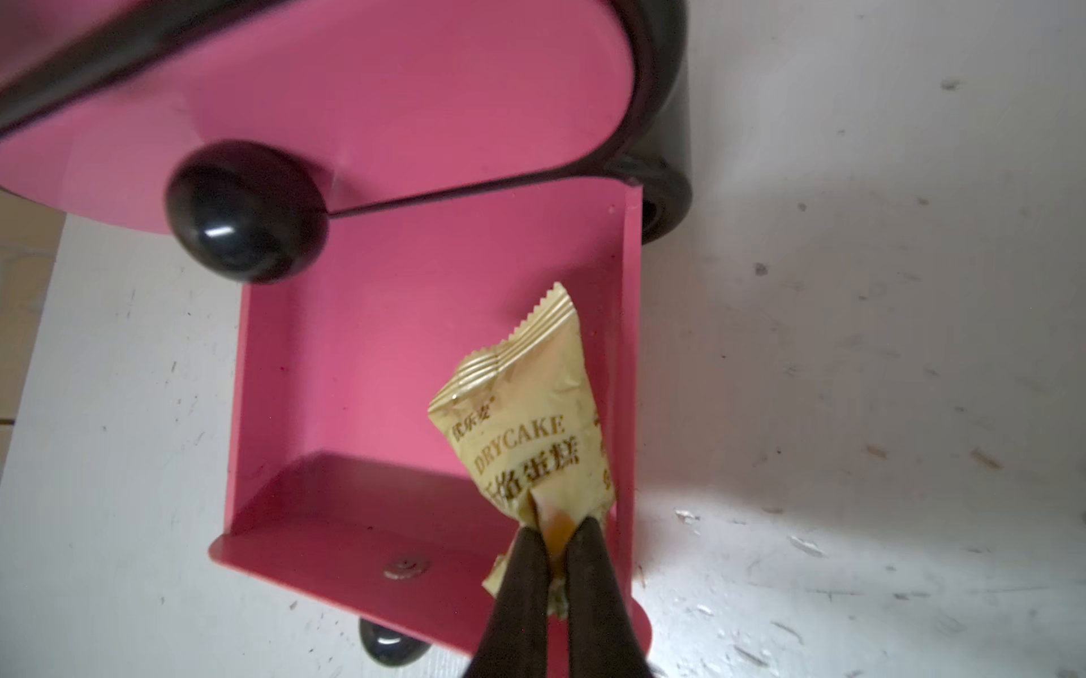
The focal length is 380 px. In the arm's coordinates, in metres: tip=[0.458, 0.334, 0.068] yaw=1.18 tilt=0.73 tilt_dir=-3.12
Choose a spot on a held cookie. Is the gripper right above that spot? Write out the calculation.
Held cookie: at (530, 424)
Going straight down, the gripper lands at: (553, 549)
Gap right in the picture ≈ -0.002 m
Gap up in the picture ≈ 0.028 m
Picture right, in the arm's axes = (cos(yaw), sin(yaw)) = (cos(1.18), sin(1.18)) = (0.381, 0.925)
Picture up, in the arm's axes = (-sin(yaw), cos(yaw)) = (-0.925, 0.381)
Move = gap right * picture right + gap up * picture up = -0.002 * (0.381, 0.925) + 0.028 * (-0.925, 0.381) = (-0.027, 0.009) m
New position = tip + move = (0.458, 0.334) + (-0.027, 0.009) = (0.431, 0.343) m
Length of the move = sqrt((-0.027)^2 + 0.009^2) = 0.028 m
Lined up (within 0.02 m)? 0.028 >= 0.02, so no
